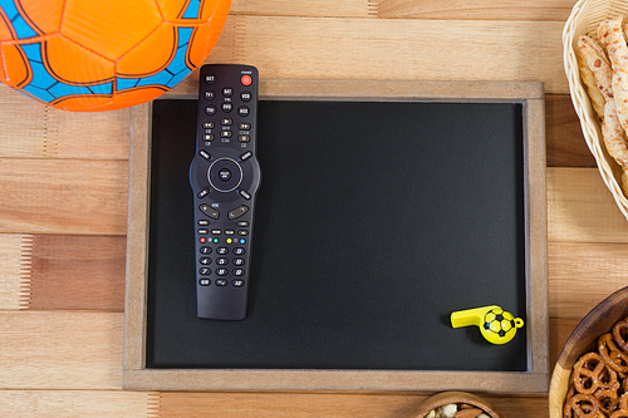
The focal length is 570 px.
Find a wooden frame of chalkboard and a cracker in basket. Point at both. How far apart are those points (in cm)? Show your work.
Wooden frame of chalkboard: at (346, 377), depth ~ 52.5 cm
Cracker in basket: at (589, 69), depth ~ 52.4 cm
Gap in the image plane ~ 35.8 cm
Depth gap = 52.5 - 52.4 = 0.1 cm
Distance = sqrt(gap in the image plane**2 + depth gap**2) = sqrt(35.8**2 + 0.1**2) = 35.8 cm
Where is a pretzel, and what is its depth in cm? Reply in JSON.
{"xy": [593, 374], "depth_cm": 47.5}
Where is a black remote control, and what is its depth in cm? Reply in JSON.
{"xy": [225, 187], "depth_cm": 52.6}
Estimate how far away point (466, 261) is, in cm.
54.5
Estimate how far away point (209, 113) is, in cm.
52.8
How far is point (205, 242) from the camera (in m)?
0.525
